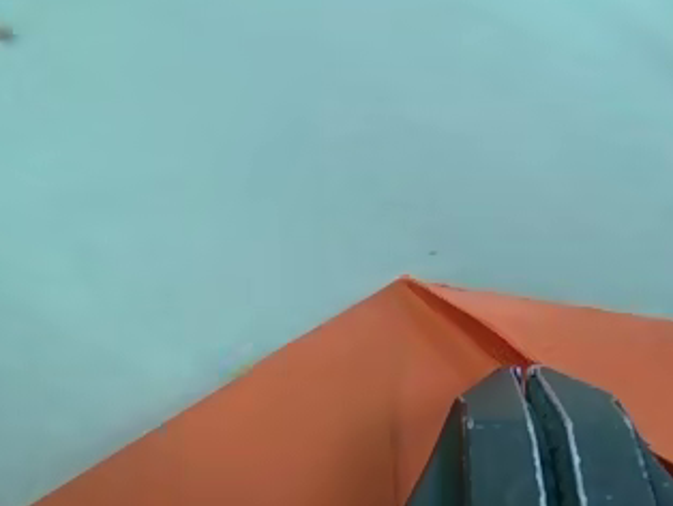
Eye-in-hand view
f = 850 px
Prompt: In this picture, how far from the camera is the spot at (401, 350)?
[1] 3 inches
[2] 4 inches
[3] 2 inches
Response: [2] 4 inches

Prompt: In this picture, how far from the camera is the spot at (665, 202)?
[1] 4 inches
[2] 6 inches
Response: [2] 6 inches

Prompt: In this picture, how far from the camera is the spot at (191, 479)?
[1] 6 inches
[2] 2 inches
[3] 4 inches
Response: [3] 4 inches

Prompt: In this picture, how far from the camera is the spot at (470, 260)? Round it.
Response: 5 inches.

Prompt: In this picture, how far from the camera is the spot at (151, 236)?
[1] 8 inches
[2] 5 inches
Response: [2] 5 inches

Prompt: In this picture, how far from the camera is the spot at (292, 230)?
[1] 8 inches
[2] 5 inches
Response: [2] 5 inches

